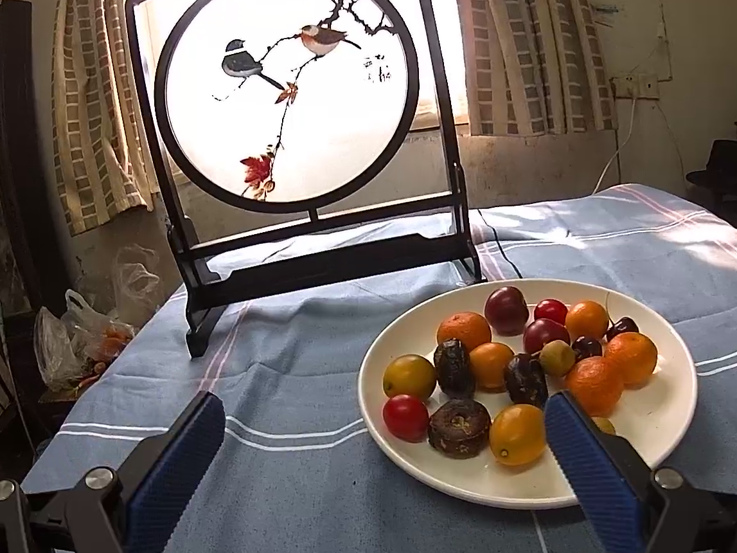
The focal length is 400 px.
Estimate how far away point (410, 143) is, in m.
1.087
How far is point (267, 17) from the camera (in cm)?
34.9
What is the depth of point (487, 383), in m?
0.279
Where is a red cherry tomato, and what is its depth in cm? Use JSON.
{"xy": [405, 417], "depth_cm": 24.4}
